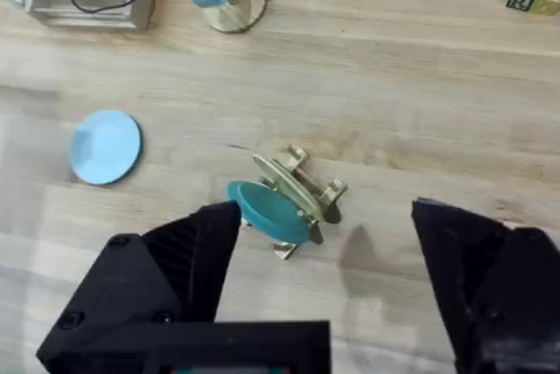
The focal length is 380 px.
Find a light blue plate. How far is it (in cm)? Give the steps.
Pixel: (106, 143)
Opposite edges: (104, 110), (104, 183)
Size in pixels = 183 - 110 = 73 px
Real size ≈ 11.5 cm
Distance = focal length × real size / size in pixels = 380 × 11.5 / 73 = 59.9 cm
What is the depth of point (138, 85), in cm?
58.6
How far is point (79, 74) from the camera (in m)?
0.606
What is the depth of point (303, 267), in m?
0.497
